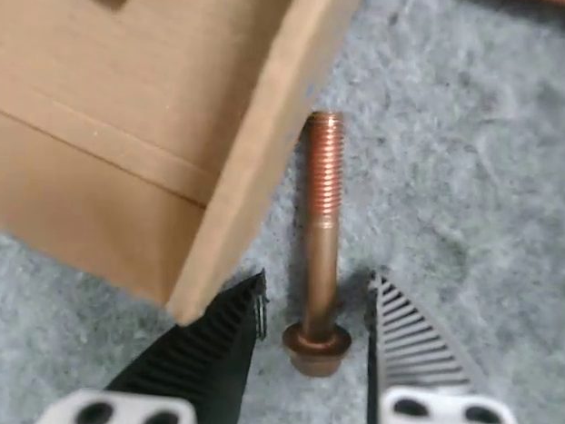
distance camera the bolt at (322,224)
4.4 in

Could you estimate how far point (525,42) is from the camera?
3.8 in

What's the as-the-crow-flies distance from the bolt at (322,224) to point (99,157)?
2.7 in

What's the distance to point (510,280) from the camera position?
4.5 in

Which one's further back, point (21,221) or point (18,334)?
point (18,334)

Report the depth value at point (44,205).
3.6 in

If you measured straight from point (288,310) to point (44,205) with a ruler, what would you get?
2.9 in

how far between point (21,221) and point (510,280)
4.8 in

